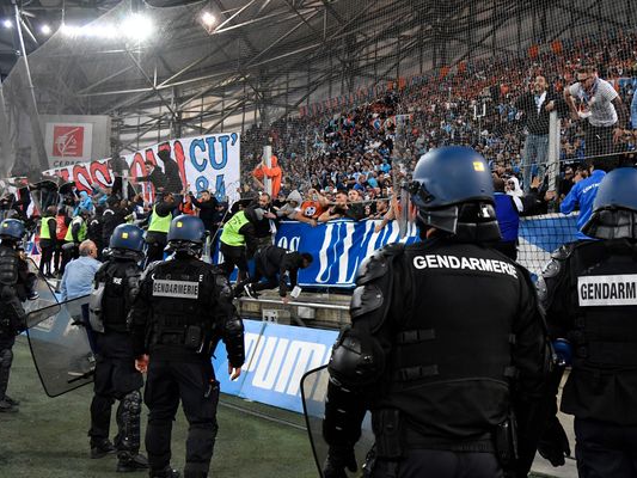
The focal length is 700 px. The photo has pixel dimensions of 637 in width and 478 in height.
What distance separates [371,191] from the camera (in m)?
12.0

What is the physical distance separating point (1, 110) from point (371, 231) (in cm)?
1413

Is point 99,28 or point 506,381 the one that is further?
point 99,28

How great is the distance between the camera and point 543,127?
25.5ft

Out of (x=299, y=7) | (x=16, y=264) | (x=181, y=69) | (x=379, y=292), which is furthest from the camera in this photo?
(x=181, y=69)

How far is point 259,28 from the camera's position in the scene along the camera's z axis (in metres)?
16.3

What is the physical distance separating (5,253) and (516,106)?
20.3 ft

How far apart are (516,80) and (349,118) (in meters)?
6.10

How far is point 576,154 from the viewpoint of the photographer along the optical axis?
7292 millimetres

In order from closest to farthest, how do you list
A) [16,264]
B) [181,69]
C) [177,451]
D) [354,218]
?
1. [177,451]
2. [16,264]
3. [354,218]
4. [181,69]

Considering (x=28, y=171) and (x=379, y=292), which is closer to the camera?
(x=379, y=292)

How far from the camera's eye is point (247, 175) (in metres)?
13.0

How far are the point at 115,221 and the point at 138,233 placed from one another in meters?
8.45

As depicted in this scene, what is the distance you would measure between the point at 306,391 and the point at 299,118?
512 inches

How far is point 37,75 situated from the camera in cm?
1953

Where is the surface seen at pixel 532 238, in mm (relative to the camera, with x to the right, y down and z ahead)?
(2292, -6, 7429)

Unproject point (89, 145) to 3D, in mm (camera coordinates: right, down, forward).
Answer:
(-6770, -2769, 20704)

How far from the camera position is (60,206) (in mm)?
18092

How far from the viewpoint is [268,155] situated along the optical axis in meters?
12.0

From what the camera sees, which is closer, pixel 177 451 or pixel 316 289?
pixel 177 451

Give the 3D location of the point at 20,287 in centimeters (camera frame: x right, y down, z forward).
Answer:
(-334, 54, 789)

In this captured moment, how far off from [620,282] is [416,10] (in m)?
9.49

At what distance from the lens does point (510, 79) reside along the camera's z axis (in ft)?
31.7
